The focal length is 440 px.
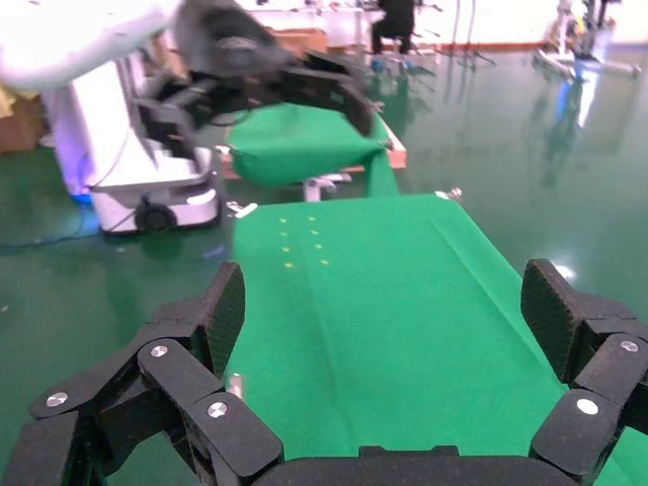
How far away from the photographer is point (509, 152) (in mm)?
2406

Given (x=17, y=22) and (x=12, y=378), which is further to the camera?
(x=12, y=378)

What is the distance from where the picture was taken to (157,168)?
1.77 meters

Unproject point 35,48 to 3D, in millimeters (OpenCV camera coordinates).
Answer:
(-282, -192, 454)

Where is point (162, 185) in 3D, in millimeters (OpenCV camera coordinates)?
(-611, -218, 1731)

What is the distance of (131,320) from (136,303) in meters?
0.08

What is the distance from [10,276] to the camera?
1633 millimetres

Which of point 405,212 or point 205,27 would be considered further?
point 405,212

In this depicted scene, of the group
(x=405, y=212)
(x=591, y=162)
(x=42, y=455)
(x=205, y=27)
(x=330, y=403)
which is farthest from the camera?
(x=591, y=162)

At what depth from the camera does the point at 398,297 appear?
2.611 ft

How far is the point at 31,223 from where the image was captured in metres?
1.96

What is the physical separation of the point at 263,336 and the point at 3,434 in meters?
0.81

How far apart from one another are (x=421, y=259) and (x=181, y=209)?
1202mm

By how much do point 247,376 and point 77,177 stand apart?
1.76m

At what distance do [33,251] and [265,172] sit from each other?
1.01 metres

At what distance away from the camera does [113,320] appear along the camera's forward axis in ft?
4.60

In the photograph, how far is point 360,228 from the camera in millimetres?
1000

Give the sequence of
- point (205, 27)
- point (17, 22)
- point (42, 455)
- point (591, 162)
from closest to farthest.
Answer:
point (42, 455) → point (205, 27) → point (17, 22) → point (591, 162)

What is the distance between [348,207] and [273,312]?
403mm

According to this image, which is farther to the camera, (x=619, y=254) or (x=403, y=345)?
(x=619, y=254)

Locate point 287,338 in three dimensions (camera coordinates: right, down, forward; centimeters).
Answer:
(-5.9, 15.6, 72.2)

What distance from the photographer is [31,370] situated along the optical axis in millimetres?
1255

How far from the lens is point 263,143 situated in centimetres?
142.4
